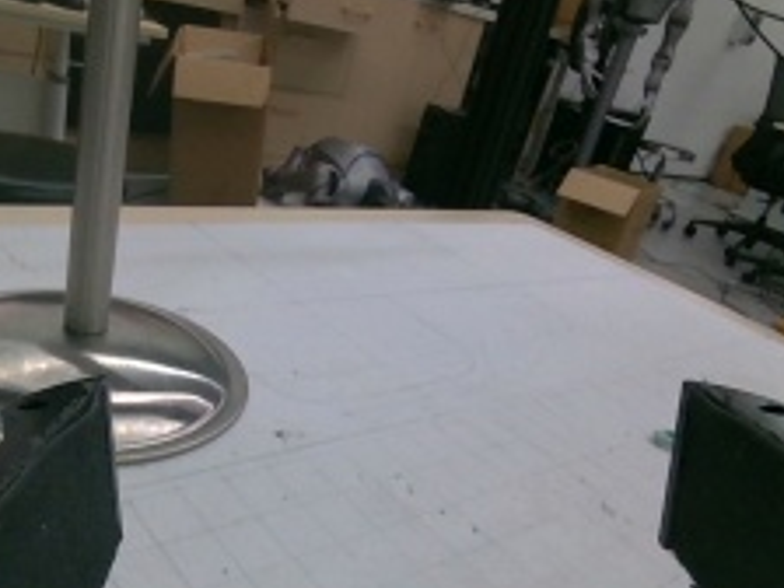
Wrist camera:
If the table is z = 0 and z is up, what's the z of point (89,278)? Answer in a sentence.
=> It's 45 millimeters up.
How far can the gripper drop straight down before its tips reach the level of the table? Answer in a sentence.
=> I'd estimate 119 millimeters.
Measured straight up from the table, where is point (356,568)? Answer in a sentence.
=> Its height is 0 millimeters.
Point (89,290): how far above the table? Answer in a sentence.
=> Its height is 40 millimeters.
